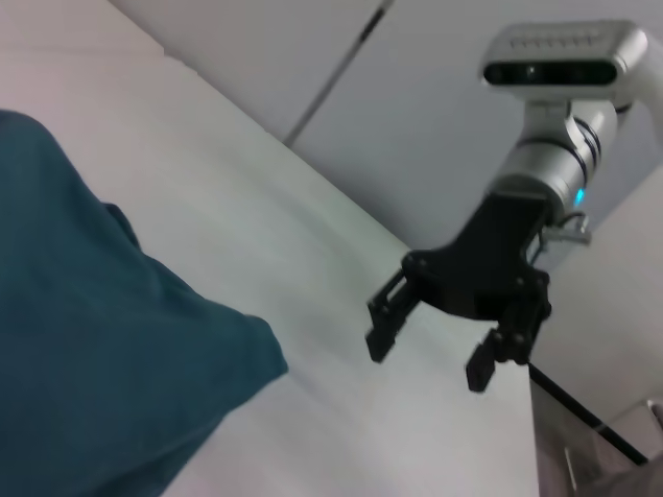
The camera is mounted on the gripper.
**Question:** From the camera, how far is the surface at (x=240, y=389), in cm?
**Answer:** The depth is 28.0 cm.

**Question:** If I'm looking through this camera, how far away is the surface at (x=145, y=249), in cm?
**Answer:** 42.9 cm.

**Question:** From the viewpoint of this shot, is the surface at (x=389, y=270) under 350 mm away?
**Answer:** No.

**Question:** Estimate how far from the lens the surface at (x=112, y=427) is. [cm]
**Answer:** It's roughly 23.1 cm from the lens.

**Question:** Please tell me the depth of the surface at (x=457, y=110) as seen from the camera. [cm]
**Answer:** Around 73.9 cm.

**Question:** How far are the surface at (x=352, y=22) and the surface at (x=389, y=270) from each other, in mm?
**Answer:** Looks like 290 mm.

